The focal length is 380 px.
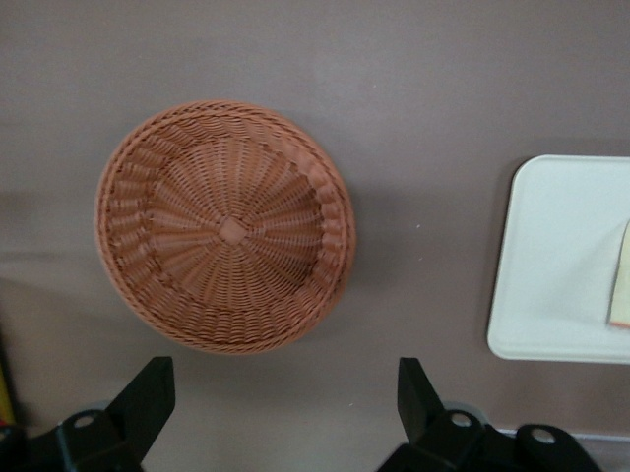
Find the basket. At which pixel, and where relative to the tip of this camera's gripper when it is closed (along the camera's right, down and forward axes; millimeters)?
(227, 226), offset (-97, -70, 302)

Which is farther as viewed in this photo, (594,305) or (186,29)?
(594,305)

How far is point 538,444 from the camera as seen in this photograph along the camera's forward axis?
0.09m

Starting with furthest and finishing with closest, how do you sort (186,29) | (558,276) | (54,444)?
(558,276) > (186,29) > (54,444)

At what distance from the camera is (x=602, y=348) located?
505 mm

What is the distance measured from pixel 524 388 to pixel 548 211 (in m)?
0.25

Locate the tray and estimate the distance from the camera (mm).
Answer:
(561, 276), 480 mm

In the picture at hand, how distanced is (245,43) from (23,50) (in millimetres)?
253

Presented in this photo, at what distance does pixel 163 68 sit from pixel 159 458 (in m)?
0.56

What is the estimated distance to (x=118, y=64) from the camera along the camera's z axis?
0.43 m

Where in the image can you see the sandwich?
(622, 289)

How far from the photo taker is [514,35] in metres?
0.41

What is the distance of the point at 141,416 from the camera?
0.397 ft

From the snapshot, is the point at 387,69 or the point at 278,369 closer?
the point at 387,69

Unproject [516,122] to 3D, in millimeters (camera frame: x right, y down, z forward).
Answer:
(227, -136, 433)

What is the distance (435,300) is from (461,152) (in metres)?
0.19

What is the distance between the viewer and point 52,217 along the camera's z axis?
485 mm

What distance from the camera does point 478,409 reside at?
53.9 centimetres

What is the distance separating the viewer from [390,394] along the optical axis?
0.54 meters

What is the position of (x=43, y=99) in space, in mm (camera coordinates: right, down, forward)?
(-321, -166, 445)
